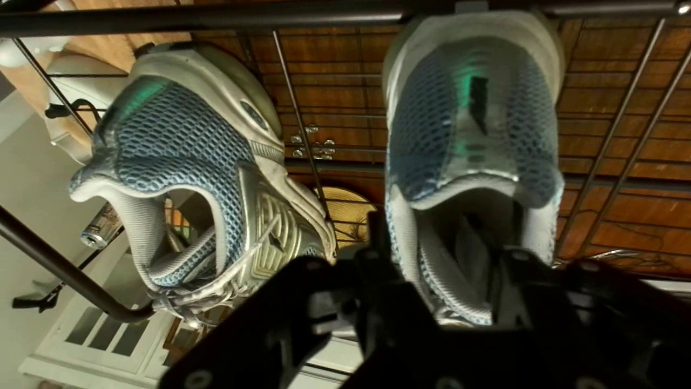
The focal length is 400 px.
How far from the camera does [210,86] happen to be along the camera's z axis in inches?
8.67

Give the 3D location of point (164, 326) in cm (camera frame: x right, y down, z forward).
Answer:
(-98.2, 69.9, 212.7)

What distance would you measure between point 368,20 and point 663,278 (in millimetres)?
908

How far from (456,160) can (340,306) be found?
6.9 cm

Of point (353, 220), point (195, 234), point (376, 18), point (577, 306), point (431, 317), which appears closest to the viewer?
point (431, 317)

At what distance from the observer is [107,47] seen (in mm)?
649

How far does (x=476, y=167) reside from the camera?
14.5 centimetres

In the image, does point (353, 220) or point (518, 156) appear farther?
point (353, 220)

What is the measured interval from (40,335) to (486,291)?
263.1 cm

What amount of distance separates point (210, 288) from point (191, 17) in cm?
15.6

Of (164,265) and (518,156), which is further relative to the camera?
(164,265)

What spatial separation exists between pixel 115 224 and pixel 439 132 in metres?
1.012

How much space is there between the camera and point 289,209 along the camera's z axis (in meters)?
0.290

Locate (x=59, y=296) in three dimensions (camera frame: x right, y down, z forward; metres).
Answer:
(-1.548, 0.540, 2.130)

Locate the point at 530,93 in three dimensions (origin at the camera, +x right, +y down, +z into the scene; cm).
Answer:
(7.2, -4.0, 15.7)

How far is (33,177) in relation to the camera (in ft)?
5.911

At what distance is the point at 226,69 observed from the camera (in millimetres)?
228

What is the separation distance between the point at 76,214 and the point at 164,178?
2.327 metres

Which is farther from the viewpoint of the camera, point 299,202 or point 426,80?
point 299,202

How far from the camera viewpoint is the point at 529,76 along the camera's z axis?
0.161 meters

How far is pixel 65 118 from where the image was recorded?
74.4 centimetres

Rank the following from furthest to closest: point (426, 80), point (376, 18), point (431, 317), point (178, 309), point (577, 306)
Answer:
point (178, 309), point (376, 18), point (426, 80), point (577, 306), point (431, 317)

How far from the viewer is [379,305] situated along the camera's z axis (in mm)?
94
